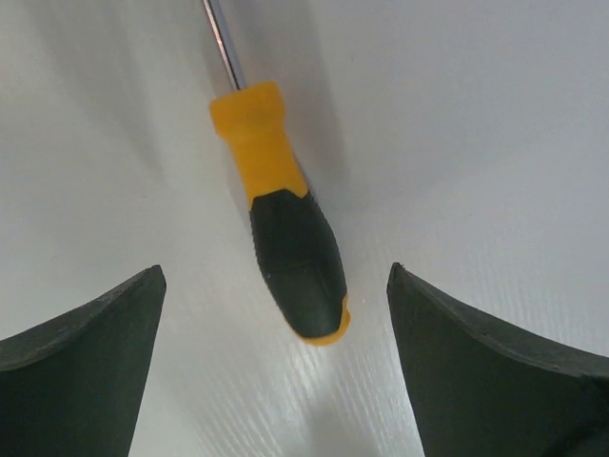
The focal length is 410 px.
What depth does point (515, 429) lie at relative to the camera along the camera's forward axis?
72mm

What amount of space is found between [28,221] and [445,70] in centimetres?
18.1

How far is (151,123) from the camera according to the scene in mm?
156

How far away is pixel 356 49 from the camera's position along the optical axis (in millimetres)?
150

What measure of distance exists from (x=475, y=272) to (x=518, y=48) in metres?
0.096

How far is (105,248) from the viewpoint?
0.178 m

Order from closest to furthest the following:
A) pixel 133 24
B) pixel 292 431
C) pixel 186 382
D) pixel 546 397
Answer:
pixel 546 397 < pixel 133 24 < pixel 186 382 < pixel 292 431

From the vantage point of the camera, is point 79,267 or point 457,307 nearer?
point 457,307

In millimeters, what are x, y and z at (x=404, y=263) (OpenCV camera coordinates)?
(46, 16, 191)

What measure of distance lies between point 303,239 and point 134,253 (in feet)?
0.270

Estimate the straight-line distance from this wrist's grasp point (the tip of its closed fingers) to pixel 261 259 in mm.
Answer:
9

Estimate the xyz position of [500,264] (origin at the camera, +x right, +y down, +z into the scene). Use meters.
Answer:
(0.090, 0.017, 0.194)

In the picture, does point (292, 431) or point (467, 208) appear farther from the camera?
point (292, 431)

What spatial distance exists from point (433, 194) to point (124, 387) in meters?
0.137

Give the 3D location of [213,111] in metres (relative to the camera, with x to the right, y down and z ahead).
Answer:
(-0.032, -0.041, 0.141)

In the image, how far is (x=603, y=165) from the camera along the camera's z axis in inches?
6.94

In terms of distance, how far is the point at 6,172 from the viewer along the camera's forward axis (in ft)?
0.526

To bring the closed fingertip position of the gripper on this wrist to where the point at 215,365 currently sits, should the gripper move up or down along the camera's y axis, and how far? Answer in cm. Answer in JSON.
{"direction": "down", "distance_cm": 5.4}

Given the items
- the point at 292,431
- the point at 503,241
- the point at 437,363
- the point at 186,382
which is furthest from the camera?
the point at 292,431

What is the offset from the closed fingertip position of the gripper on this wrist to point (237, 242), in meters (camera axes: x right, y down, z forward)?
(-0.019, -0.011, 0.032)

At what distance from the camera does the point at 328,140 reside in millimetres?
164

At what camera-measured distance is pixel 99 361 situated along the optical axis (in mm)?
92

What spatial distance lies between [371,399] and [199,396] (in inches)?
3.71

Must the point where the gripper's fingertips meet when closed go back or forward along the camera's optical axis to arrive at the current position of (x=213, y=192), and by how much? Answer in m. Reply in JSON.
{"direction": "forward", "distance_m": 0.021}

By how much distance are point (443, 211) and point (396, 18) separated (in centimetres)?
8.0

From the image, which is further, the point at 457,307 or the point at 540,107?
the point at 540,107

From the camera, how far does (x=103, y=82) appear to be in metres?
0.148
